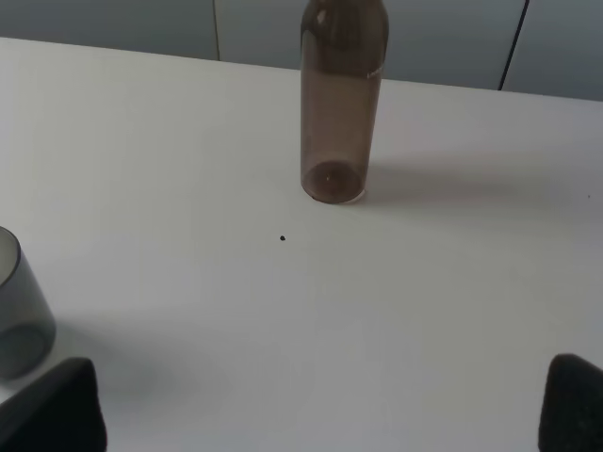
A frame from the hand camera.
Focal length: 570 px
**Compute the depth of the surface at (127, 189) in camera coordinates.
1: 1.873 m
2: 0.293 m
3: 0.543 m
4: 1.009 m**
3

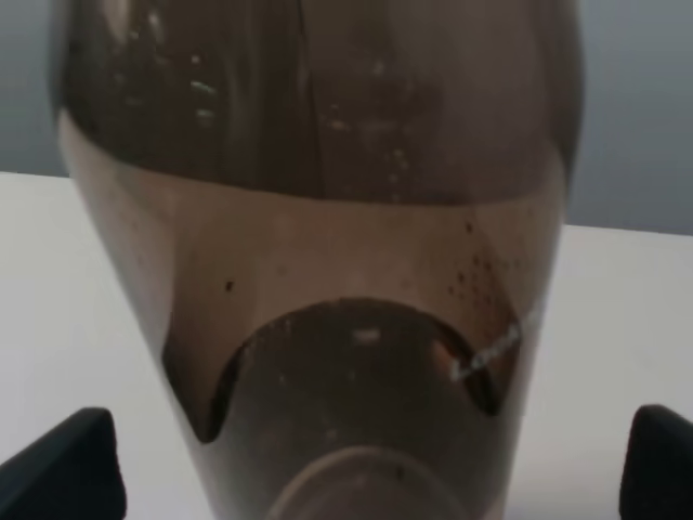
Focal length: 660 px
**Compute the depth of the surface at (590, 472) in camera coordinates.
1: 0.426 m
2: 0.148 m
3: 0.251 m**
3

